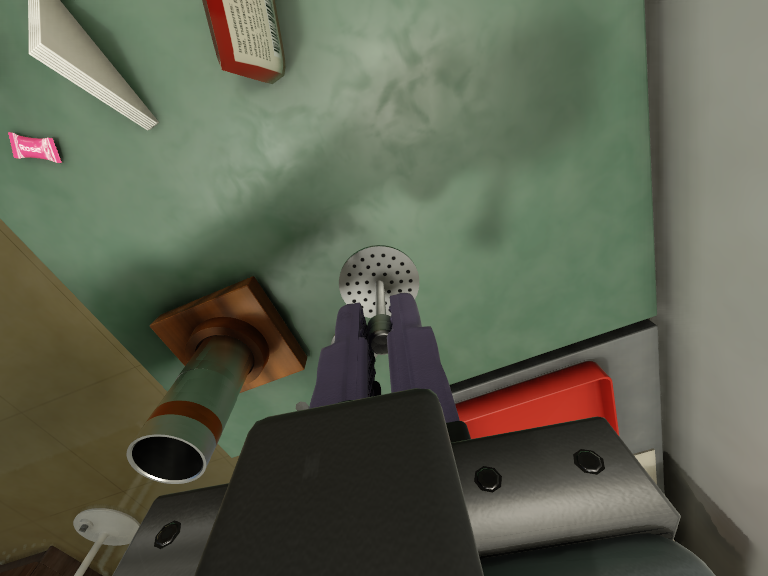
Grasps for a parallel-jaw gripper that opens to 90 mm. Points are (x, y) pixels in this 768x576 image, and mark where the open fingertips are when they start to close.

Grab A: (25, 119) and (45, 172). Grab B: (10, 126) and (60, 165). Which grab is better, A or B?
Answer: A

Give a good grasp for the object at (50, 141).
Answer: [[28, 121], [43, 171]]

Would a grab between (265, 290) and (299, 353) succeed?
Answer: No

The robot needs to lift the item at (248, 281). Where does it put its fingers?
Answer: [[128, 416], [241, 427]]

